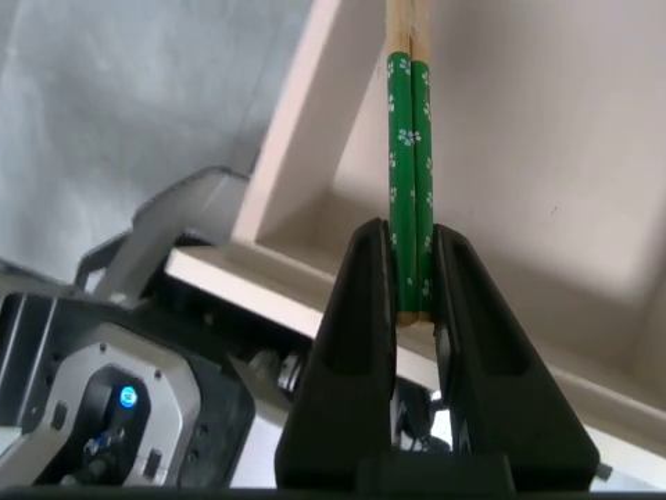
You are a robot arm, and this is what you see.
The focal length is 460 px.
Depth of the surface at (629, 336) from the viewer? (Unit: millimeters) 416 millimeters, roughly.
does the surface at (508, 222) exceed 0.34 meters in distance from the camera Yes.
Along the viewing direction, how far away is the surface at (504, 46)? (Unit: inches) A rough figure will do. The depth is 17 inches.
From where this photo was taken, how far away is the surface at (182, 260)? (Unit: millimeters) Around 309 millimeters.
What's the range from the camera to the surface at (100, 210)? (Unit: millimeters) 1026 millimeters or so.
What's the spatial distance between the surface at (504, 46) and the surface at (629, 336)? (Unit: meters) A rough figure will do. Straight line: 0.31 meters.
